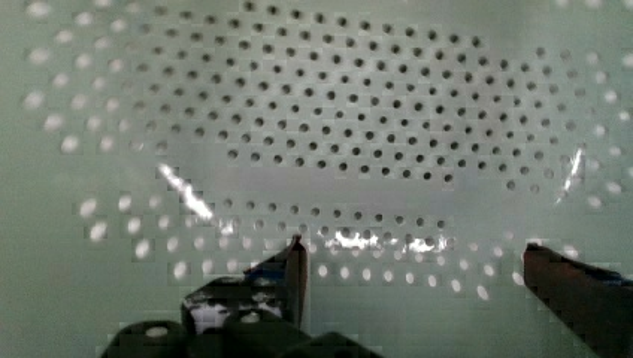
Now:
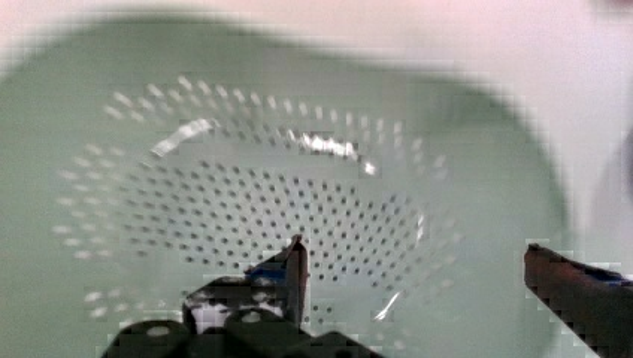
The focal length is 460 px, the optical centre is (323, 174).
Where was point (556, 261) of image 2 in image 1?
on the gripper
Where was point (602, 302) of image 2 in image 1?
on the gripper
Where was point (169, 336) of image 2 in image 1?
on the gripper
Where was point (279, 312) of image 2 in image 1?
on the gripper
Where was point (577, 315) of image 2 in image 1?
on the gripper
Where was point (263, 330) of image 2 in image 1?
on the gripper
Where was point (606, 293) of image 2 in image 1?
on the gripper
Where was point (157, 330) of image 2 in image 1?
on the gripper
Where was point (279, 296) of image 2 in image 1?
on the gripper
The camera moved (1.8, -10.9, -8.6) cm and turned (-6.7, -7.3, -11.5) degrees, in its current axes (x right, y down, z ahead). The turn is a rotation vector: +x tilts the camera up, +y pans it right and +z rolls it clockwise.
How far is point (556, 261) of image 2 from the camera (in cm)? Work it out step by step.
In image 1: it moves with the camera, so can't triangulate
Depth by eye ≈ 15.0 cm
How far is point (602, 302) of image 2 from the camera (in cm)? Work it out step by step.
In image 1: it moves with the camera, so can't triangulate
Depth by eye ≈ 12.6 cm
